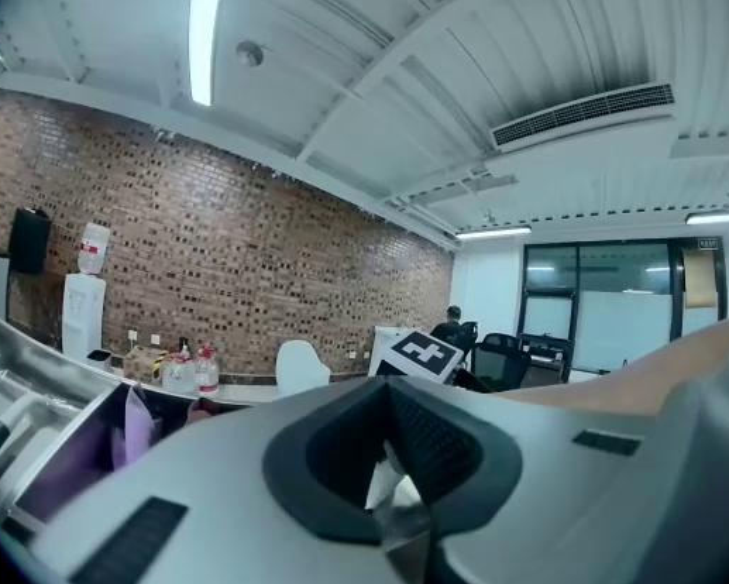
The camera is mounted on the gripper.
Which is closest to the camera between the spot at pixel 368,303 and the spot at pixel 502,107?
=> That's the spot at pixel 502,107.
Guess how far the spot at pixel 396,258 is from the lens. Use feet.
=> About 13.7 ft from the camera.
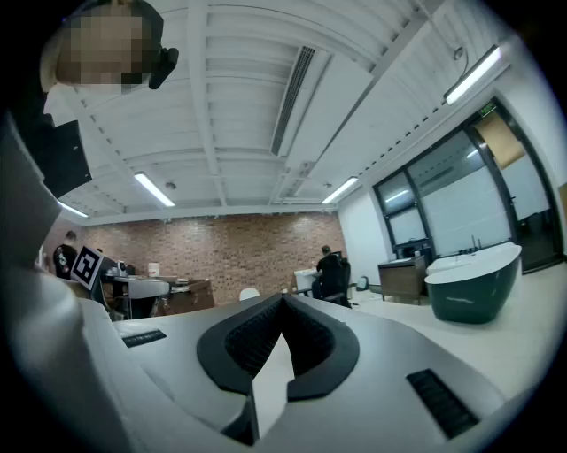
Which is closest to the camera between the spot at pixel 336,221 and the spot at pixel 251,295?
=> That's the spot at pixel 251,295.
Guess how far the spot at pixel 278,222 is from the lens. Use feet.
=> About 14.6 ft from the camera.
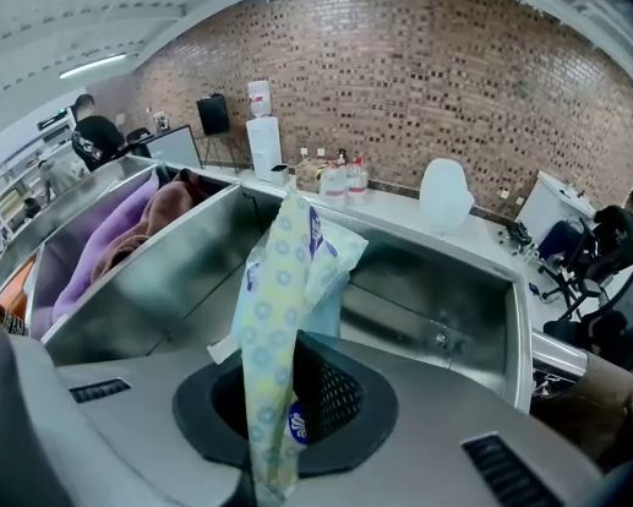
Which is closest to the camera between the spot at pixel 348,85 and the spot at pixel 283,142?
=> That's the spot at pixel 348,85.
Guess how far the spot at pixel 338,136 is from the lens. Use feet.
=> About 8.6 ft from the camera.
